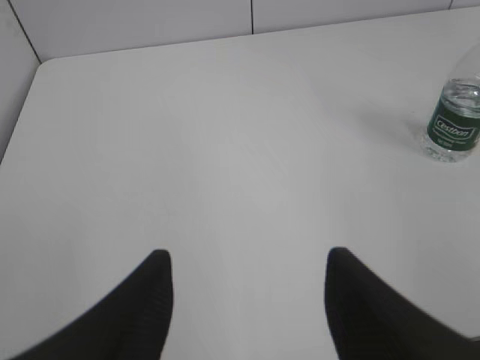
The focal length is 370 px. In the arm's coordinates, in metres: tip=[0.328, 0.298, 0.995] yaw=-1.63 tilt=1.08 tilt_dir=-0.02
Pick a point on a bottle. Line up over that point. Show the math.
Bottle: pixel (451, 124)
Where the gripper would land: below the picture
Offset right in the picture ≈ 0.223 m
Offset up in the picture ≈ 0.264 m
Picture right, in the arm's axes = (cos(yaw), sin(yaw)) = (cos(-1.63), sin(-1.63)) = (-0.059, -0.998)
Picture up, in the arm's axes = (-sin(yaw), cos(yaw)) = (0.998, -0.059)
Move = offset right * picture right + offset up * picture up = 0.223 * (-0.059, -0.998) + 0.264 * (0.998, -0.059) = (0.250, -0.238) m
Target = tip + move = (0.328, 0.298) + (0.250, -0.238) = (0.578, 0.060) m
Length of the move = sqrt(0.250^2 + (-0.238)^2) = 0.345 m
Lined up before the move (within 0.02 m)? 0.345 >= 0.02, so no
